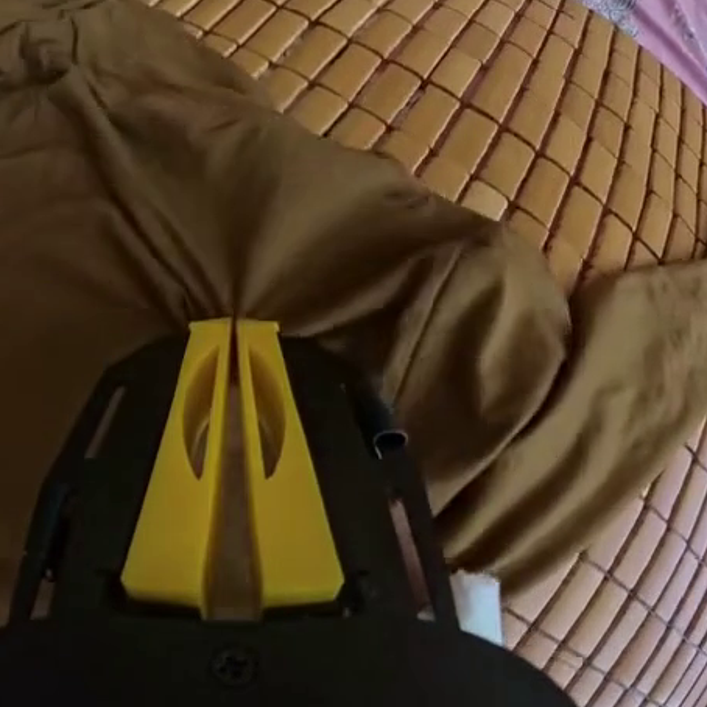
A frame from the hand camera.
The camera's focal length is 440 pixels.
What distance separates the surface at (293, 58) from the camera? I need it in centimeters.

The camera is 19.1 centimeters from the surface at (293, 58).

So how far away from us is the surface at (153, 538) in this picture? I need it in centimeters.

It's 6.1 centimeters away.

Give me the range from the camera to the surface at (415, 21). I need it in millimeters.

Approximately 211 millimeters.

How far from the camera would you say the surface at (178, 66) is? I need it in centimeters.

16.9 centimeters from the camera.

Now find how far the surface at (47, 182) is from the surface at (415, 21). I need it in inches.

roughly 8.6 inches

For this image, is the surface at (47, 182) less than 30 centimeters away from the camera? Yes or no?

Yes

